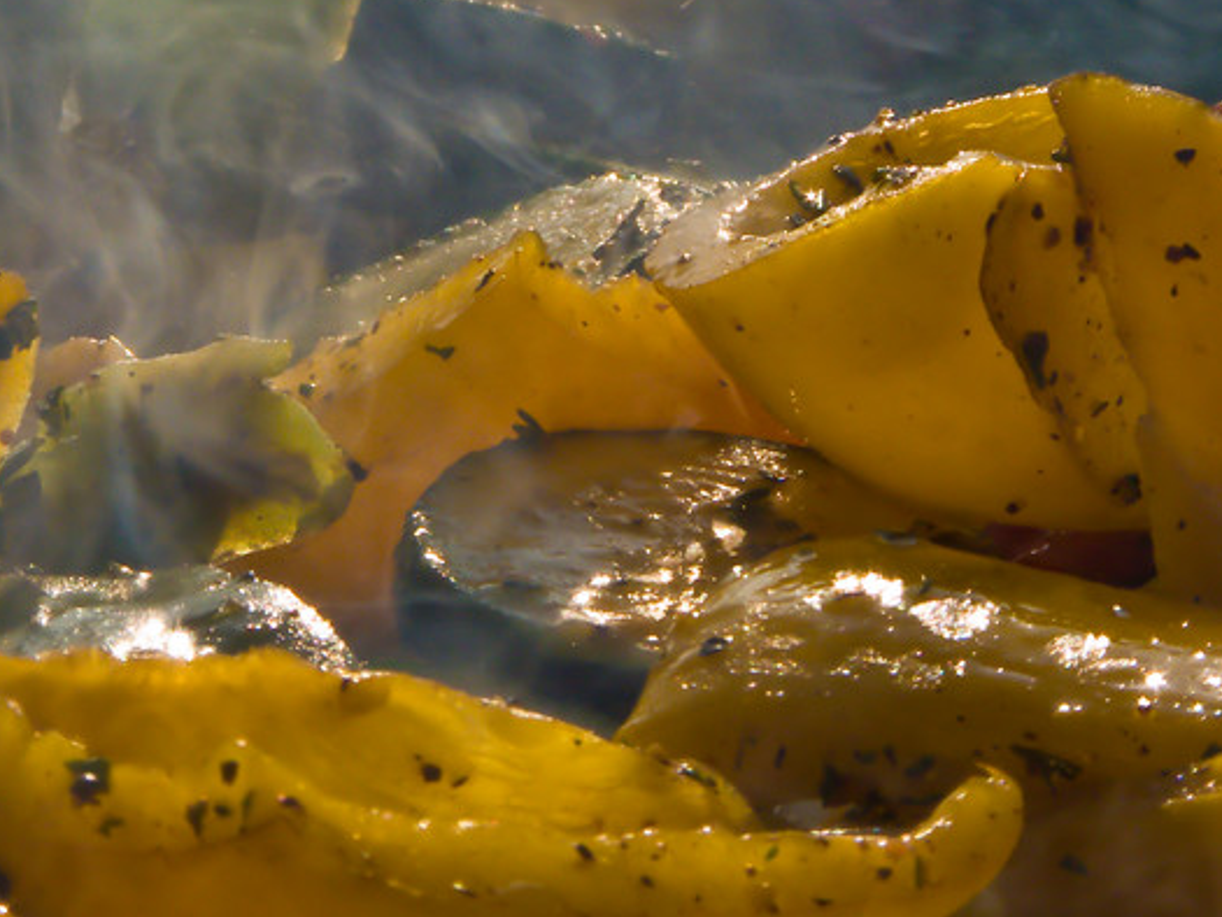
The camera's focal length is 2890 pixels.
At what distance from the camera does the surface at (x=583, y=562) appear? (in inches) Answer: Approximately 8.6 in.
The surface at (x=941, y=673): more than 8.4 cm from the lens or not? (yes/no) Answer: Yes.
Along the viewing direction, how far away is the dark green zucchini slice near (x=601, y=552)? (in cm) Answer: Approximately 22.0 cm.
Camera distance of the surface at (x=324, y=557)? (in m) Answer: Approximately 0.234 m.
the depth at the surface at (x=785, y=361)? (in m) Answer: Approximately 0.219 m.
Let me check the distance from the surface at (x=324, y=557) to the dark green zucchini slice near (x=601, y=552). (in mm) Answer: Approximately 27 mm.
